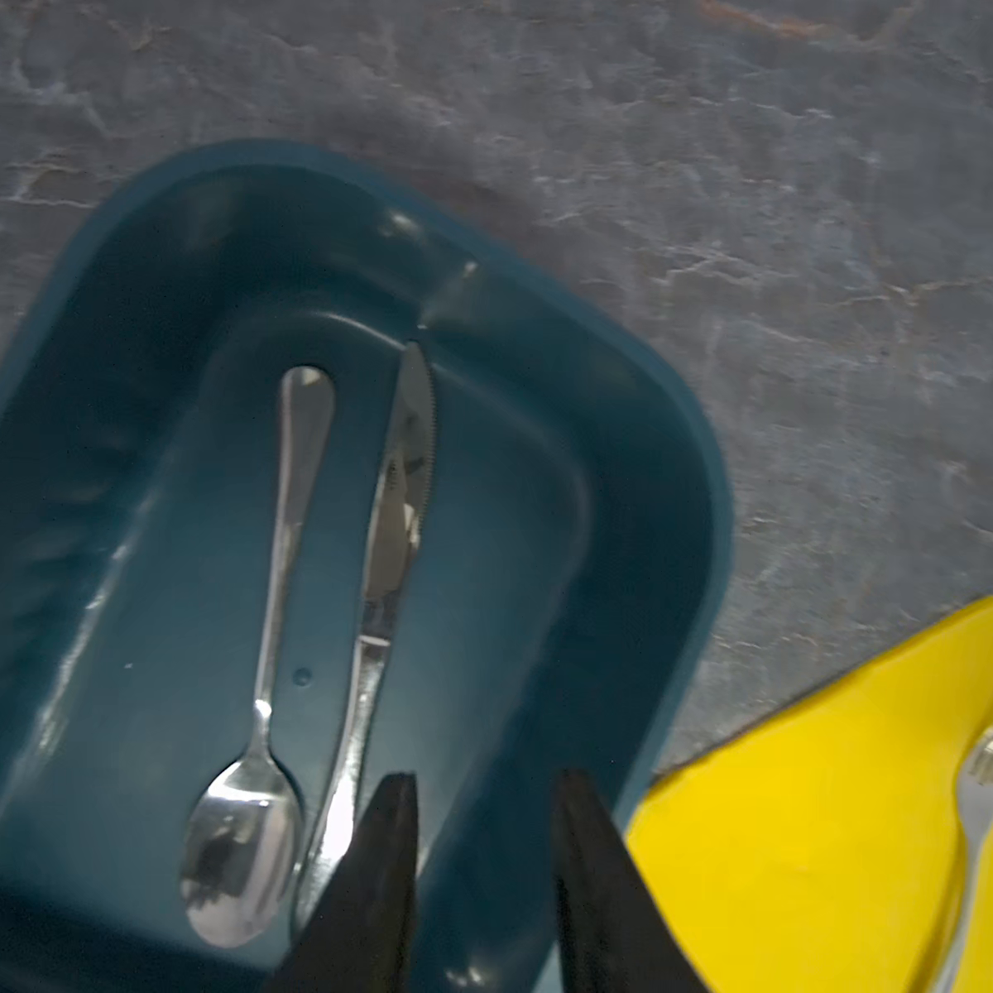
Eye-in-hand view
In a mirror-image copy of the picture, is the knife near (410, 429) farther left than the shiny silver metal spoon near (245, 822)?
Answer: yes
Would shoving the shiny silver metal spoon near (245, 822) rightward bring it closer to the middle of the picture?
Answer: yes
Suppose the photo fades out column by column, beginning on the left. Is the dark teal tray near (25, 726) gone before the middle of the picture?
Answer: yes
